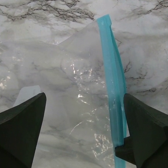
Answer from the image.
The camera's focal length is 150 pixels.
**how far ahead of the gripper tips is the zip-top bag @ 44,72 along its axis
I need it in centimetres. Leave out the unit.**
10.0

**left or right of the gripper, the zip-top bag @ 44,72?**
left

